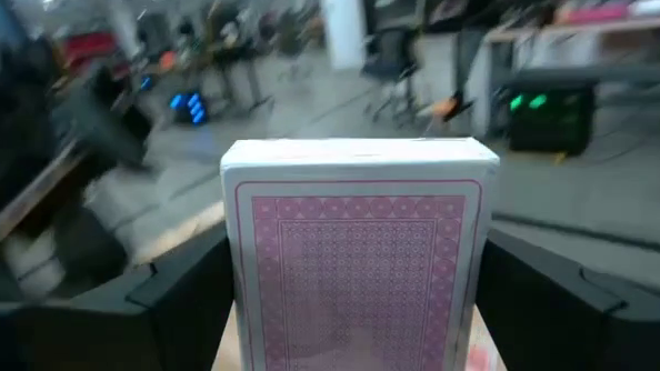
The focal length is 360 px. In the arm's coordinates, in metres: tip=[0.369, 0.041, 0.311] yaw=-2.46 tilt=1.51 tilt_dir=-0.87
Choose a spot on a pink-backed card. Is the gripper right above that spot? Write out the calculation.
Pink-backed card: pixel (357, 219)
Going straight down, the gripper lands at: (353, 234)
Gap right in the image ≈ 0.002 m
Gap up in the image ≈ -0.015 m, ignoring height (the point only appears above the landing spot because of the viewpoint)
Image right, in the arm's axes = (cos(yaw), sin(yaw)) = (cos(-2.46), sin(-2.46)) = (-0.777, -0.630)
Image up, in the arm's axes = (-sin(yaw), cos(yaw)) = (0.630, -0.777)
Move = gap right · image right + gap up · image up = 0.002 · (-0.777, -0.630) + (-0.015) · (0.630, -0.777) = (-0.011, 0.010) m
Target = tip + move = (0.369, 0.041) + (-0.011, 0.010) = (0.358, 0.051) m
Length of the move = √((-0.011)² + 0.010²) = 0.015 m
Lined up (within 0.02 m)? 0.015 < 0.02, so yes
